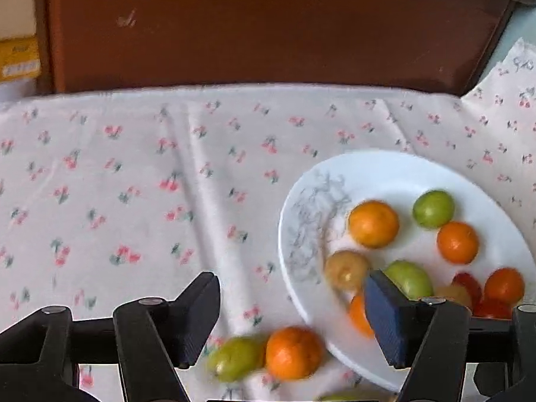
Jaw opening for the green fruit at (434, 208)? Roughly is fine. -> 3 cm
